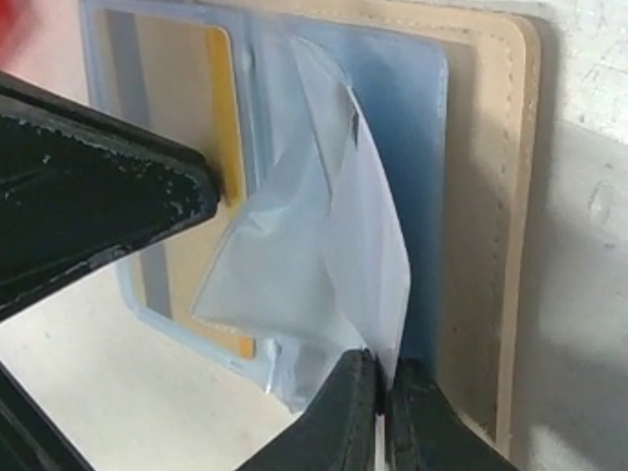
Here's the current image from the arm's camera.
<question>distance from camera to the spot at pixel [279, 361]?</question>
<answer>The spot at pixel [279, 361] sits about 20.5 cm away.</answer>
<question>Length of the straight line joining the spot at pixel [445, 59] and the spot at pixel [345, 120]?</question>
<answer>About 2.8 cm.</answer>
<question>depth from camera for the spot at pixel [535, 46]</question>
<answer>It's about 12.0 cm away.</answer>
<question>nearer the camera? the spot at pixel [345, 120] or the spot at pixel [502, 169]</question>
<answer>It looks like the spot at pixel [502, 169] is nearer.</answer>
